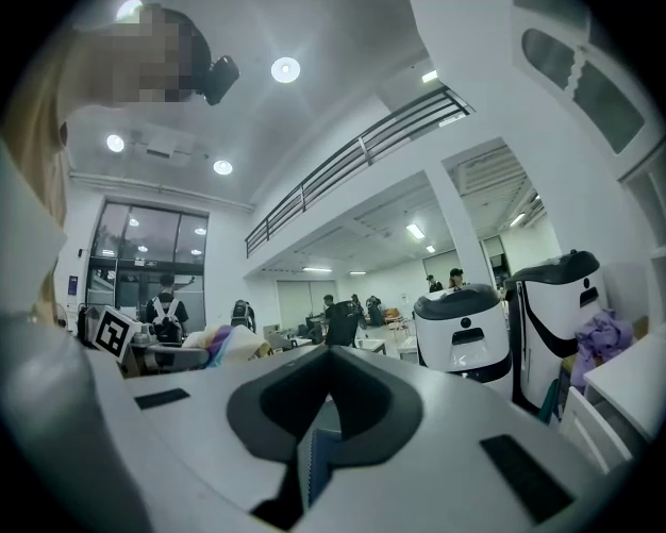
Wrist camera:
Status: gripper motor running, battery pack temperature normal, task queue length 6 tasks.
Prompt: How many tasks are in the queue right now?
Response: 6 tasks.

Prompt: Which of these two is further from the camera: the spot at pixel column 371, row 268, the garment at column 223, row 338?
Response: The spot at pixel column 371, row 268

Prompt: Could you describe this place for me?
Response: This is a bright indoor workspace with white walls, a high ceiling and a railed upper level. Several people are among desks in the background, and someone is close to the camera at the left. Two white machines with black tops stand on the right, next to some crumpled purple fabric.

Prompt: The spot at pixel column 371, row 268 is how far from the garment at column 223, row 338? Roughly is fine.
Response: 21 ft

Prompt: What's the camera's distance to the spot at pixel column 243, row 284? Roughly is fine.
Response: 17 ft

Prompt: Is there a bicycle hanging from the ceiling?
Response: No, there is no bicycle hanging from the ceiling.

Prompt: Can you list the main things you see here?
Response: I can see a dark gripper, a pale surface, two white machines with black tops, purple fabric, a black-and-white marker, several people, desks, a window, a railing and ceiling lights.

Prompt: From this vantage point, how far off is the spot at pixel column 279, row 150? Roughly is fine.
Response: 13 ft

